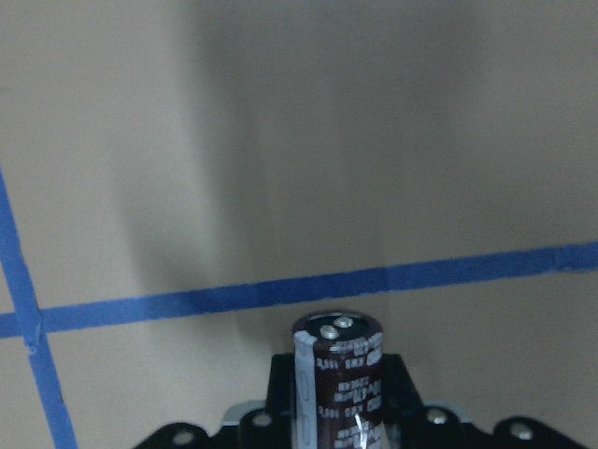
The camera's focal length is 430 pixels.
Query: Check: the point at (471, 86) nearer than 0.23 meters to camera?
Result: yes
Query: Camera-to-point at (90, 398) range?
Result: Approximately 0.18 meters.
Query: Give the depth of the capacitor at (337, 373) relative to the camera. Answer "NOT_FOUND" if you can't see it.
Result: 0.14 meters.
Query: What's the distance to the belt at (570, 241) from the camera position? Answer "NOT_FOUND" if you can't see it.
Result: NOT_FOUND
